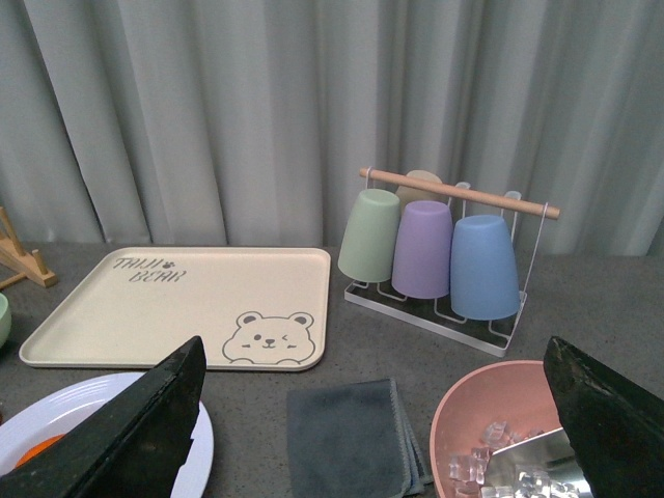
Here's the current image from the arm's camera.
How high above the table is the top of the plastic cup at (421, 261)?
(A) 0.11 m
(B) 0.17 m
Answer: (B) 0.17 m
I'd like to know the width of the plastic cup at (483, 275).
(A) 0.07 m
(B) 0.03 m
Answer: (A) 0.07 m
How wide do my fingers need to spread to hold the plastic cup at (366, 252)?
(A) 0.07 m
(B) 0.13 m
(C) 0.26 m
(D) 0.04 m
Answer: (A) 0.07 m
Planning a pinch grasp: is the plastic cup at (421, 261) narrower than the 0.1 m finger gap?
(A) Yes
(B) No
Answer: (A) Yes
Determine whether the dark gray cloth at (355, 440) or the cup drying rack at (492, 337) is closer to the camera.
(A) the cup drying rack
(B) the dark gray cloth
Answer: (B) the dark gray cloth
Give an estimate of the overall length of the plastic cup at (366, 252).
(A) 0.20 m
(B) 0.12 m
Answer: (B) 0.12 m
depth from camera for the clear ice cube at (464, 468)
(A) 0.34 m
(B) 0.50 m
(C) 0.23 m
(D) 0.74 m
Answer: (A) 0.34 m
